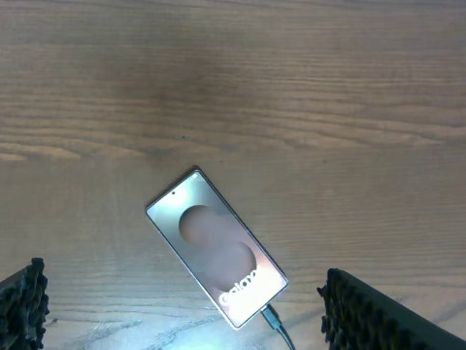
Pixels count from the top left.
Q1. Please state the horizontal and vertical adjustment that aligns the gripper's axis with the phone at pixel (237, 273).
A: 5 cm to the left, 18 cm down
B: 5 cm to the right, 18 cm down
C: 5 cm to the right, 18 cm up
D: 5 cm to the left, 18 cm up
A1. B

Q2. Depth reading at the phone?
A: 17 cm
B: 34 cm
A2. B

